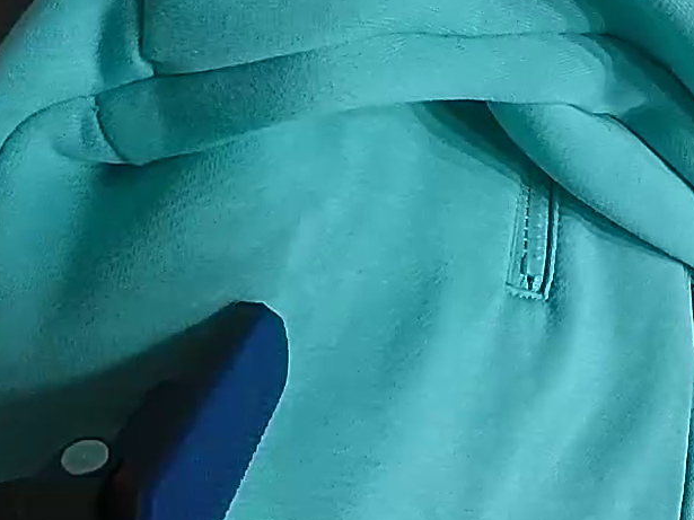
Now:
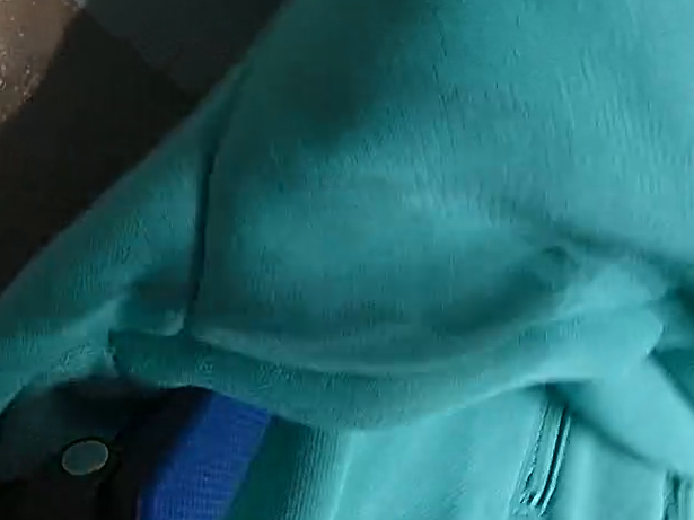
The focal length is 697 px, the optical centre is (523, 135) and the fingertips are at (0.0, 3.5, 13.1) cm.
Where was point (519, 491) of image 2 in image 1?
[514, 271]
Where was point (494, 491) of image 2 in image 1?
[484, 268]
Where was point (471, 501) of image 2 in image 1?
[458, 276]
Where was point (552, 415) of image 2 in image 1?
[536, 191]
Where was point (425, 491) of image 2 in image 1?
[405, 261]
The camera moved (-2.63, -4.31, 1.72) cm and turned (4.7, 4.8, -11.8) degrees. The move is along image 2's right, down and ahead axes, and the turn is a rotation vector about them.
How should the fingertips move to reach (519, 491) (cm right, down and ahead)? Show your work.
In image 1: (514, 271)
Lens distortion: too large to triangulate
Depth by eye: about 16.4 cm
Right of the camera: about -0.1 cm
Down from the camera: about 9.2 cm
Offset = (right, down, depth) - fingertips = (-0.1, 9.2, 16.4) - (0.0, 3.5, 13.1) = (-0.1, 5.7, 3.3) cm
If I closed now, would that point be between the fingertips? no
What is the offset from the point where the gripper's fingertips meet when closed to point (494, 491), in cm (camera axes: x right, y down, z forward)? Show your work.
In image 1: (484, 268)
Lens distortion: too large to triangulate
Depth by eye: about 15.5 cm
Right of the camera: about -0.7 cm
Down from the camera: about 8.7 cm
Offset = (right, down, depth) - fingertips = (-0.7, 8.7, 15.5) - (0.0, 3.5, 13.1) = (-0.7, 5.2, 2.4) cm
If I closed now, would that point be between the fingertips? no
